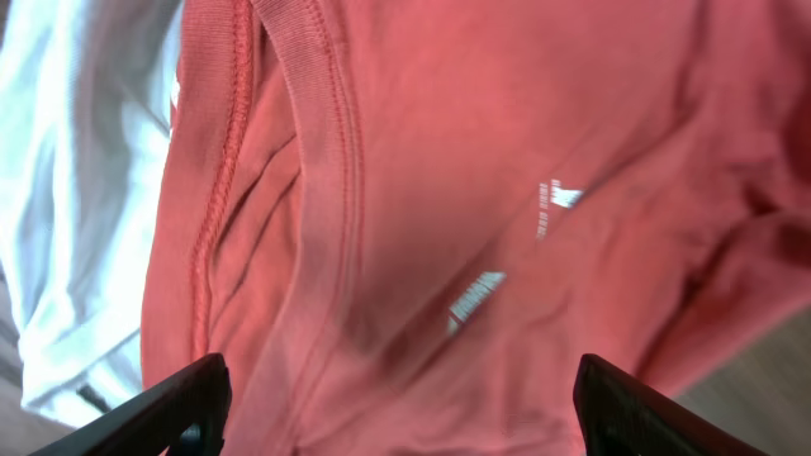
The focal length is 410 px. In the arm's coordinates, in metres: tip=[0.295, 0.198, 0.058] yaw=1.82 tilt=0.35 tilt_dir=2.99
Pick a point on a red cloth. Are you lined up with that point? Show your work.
Red cloth: at (395, 280)
Where the gripper would land: (381, 299)
Error right in the image ≈ 0.005 m
Error up in the image ≈ 0.007 m
Image right, in the arm's axes = (cos(yaw), sin(yaw)) = (cos(1.82), sin(1.82)) = (-0.247, 0.969)
Image up, in the arm's axes = (-sin(yaw), cos(yaw)) = (-0.969, -0.247)
Move = error right × image right + error up × image up = 0.005 × (-0.247, 0.969) + 0.007 × (-0.969, -0.247) = (-0.008, 0.003) m
Target = tip + move = (0.295, 0.198) + (-0.008, 0.003) = (0.287, 0.201) m
Length of the move = √((-0.008)² + 0.003²) = 0.009 m
Lined up (within 0.02 m)? 0.009 < 0.02, so yes
